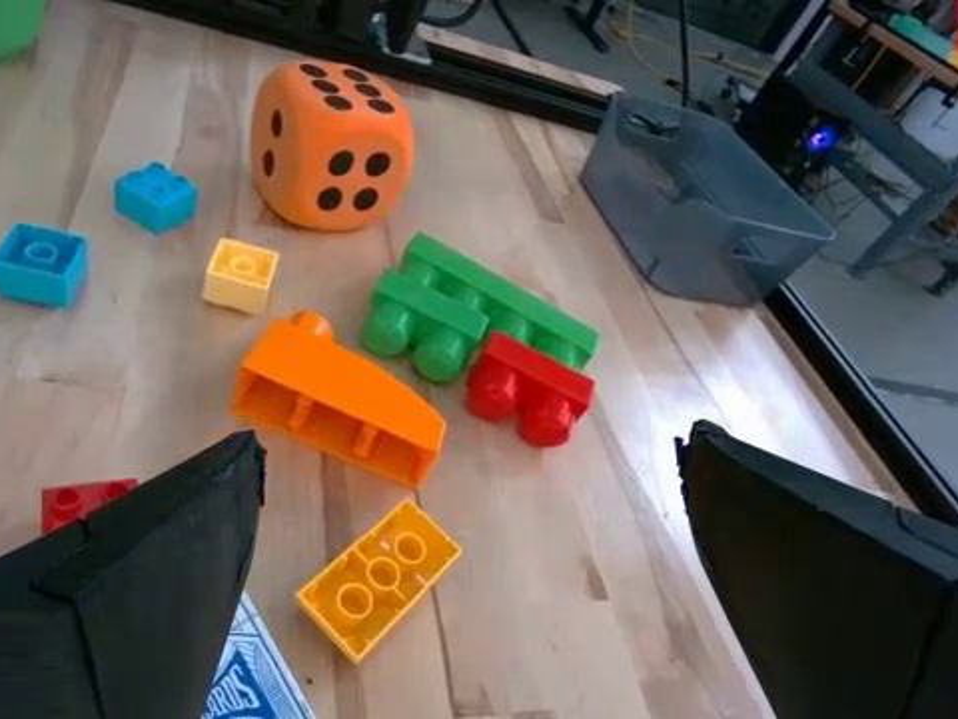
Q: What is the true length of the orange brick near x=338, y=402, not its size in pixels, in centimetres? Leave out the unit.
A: 9.3
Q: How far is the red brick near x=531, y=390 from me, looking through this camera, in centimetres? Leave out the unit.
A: 34.4
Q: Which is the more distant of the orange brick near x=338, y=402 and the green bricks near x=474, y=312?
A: green bricks
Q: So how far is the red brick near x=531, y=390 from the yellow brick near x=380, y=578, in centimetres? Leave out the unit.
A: 13.8
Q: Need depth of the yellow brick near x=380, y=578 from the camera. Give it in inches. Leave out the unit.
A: 9.8
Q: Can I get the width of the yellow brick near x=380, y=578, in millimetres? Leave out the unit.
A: 33
